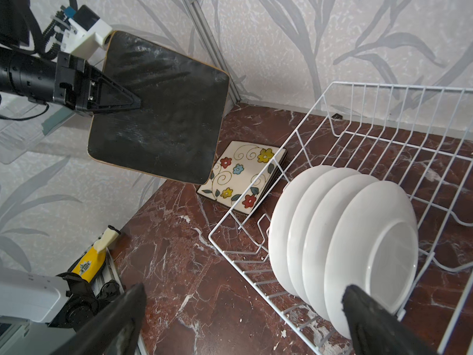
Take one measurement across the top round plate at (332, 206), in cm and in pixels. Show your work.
Real size ≈ 16.0 cm
Edge pixels: (308, 299), (353, 175)
Size in the image = √((353 - 308)² + (299 - 175)²) = 132 px
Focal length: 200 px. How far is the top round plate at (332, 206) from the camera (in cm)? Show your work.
Distance from the camera = focal length · real size / size in the image = 200 · 16.0 / 132 = 24.2 cm
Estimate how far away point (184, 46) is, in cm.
70.2
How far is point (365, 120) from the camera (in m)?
0.54
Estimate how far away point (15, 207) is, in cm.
55.0
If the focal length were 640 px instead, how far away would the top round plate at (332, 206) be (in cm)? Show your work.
Distance from the camera = focal length · real size / size in the image = 640 · 16.0 / 132 = 77.6 cm
